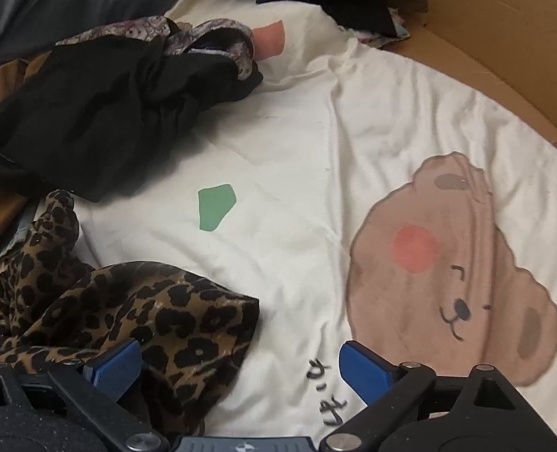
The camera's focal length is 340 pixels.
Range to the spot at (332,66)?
Approx. 381 millimeters
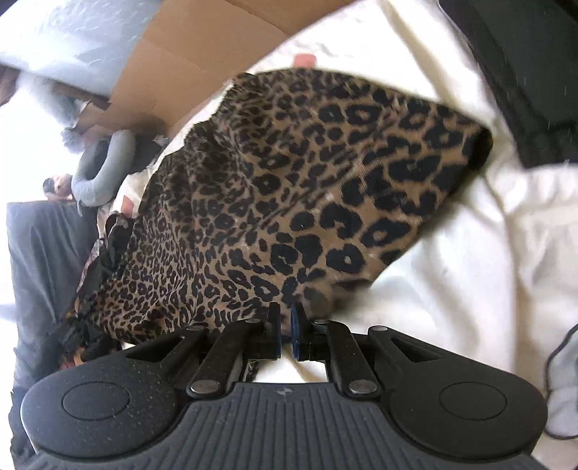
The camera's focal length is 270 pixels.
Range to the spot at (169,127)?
Approx. 718 millimeters
